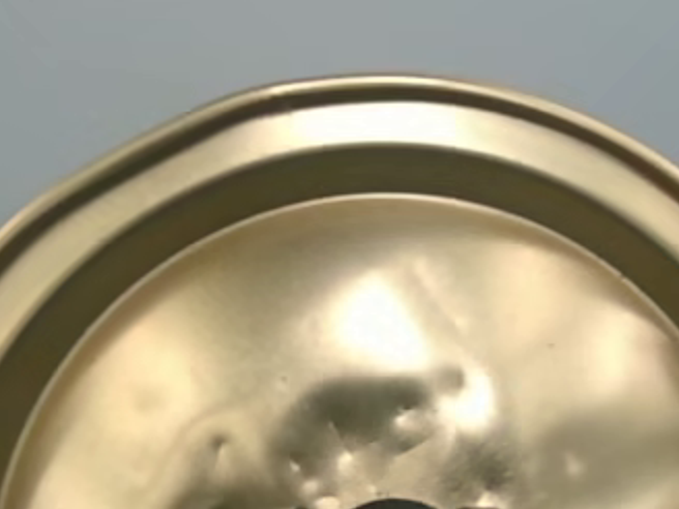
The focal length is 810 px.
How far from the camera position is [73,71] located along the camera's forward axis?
0.900 ft

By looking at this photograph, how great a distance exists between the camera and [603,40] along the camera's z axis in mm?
269

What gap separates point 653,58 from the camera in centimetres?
27.0

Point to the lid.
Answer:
(363, 385)

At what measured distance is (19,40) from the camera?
27.5cm
